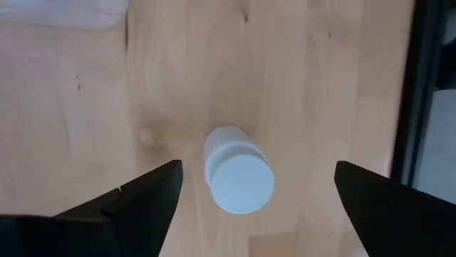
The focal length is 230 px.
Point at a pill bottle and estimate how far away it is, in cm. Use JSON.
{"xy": [237, 170], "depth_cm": 13.7}
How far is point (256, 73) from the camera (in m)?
0.195
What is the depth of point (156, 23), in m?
0.176
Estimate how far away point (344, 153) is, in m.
0.223
